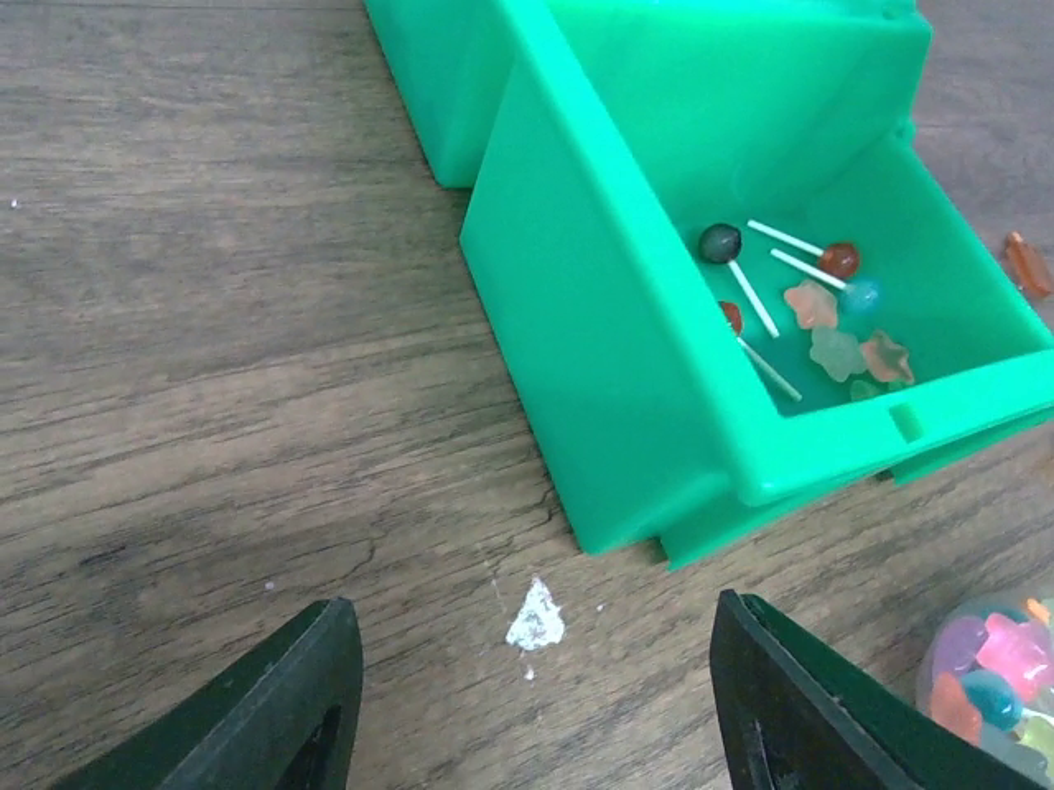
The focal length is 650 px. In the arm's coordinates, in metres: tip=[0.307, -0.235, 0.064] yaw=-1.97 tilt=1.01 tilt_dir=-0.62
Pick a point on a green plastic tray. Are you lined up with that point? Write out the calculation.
Green plastic tray: at (671, 119)
Going straight down, the gripper lands at: (458, 682)
Error right in the image ≈ 0.042 m
Error up in the image ≈ 0.140 m
Image right, in the arm's axes = (cos(yaw), sin(yaw)) = (cos(-1.97), sin(-1.97)) = (-0.389, -0.921)
Image up, in the arm's axes = (-sin(yaw), cos(yaw)) = (0.921, -0.389)
Move = error right × image right + error up × image up = 0.042 × (-0.389, -0.921) + 0.140 × (0.921, -0.389) = (0.113, -0.093) m
New position = tip + move = (0.307, -0.235) + (0.113, -0.093) = (0.420, -0.328) m
Distance to move = √(0.113² + (-0.093)²) = 0.146 m
Lined up (within 0.02 m)? 0.146 ≥ 0.02, so no
